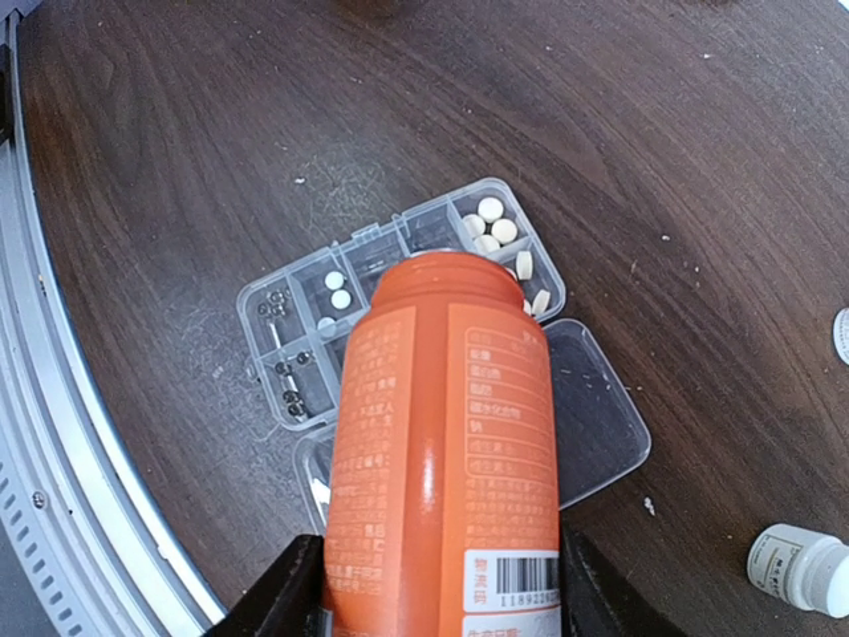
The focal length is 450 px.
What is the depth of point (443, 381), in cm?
8.4
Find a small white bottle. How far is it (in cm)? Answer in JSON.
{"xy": [785, 564], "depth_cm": 12.8}
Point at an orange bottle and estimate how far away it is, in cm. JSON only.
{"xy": [443, 543], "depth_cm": 6.8}
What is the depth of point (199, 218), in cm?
21.0
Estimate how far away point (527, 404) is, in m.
0.09
